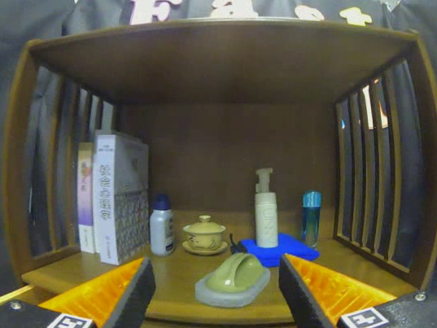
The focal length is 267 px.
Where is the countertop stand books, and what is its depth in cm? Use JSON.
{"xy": [114, 197], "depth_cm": 39.7}
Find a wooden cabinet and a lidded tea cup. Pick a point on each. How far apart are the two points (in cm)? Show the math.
Wooden cabinet: pixel (224, 62), depth ≈ 39.2 cm
Lidded tea cup: pixel (204, 236), depth ≈ 46.3 cm
Gap across the image ≈ 33.8 cm
Depth gap = 46.3 − 39.2 = 7.1 cm
Total distance = √(gap across the image² + depth gap²) = √(33.8² + 7.1²) = 34.5 cm
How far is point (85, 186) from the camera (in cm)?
44.1
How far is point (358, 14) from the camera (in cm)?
111.5
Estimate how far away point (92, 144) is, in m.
0.45
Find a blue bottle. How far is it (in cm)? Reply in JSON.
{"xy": [310, 218], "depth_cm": 47.8}
